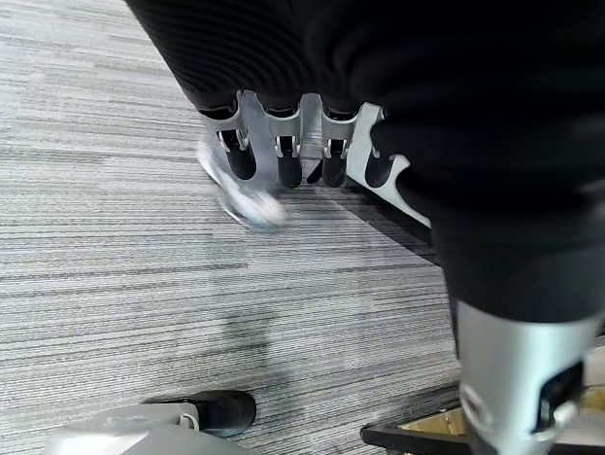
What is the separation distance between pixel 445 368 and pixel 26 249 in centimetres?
79.2

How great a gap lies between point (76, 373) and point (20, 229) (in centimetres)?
26.9

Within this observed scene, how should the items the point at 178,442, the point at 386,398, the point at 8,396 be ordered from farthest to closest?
the point at 386,398 > the point at 8,396 > the point at 178,442

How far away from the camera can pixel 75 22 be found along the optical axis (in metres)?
0.826

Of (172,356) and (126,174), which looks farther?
(126,174)

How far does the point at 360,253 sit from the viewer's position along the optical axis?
2.256 feet

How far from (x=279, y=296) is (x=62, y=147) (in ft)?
1.722

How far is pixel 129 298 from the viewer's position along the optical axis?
20.24 inches

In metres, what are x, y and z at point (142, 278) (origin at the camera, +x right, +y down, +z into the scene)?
(-0.281, 0.090, 0.535)

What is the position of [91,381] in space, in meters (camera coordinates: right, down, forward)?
(-0.312, 0.228, 0.444)

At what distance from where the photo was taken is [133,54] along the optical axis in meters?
0.820

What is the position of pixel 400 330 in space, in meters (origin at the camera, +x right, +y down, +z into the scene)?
(0.203, 0.212, 0.615)

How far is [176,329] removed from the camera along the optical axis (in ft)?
1.668

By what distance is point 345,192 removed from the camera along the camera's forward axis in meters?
0.776

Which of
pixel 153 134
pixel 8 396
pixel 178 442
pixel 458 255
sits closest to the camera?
pixel 458 255

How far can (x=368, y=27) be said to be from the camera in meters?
0.056

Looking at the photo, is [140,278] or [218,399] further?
[140,278]

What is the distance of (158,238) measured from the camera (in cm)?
58.0

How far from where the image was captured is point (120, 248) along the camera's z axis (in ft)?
1.813

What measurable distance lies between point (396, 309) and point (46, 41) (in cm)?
103.8

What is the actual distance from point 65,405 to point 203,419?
0.195 m

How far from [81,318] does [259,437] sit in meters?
0.340

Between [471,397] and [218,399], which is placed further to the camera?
[218,399]
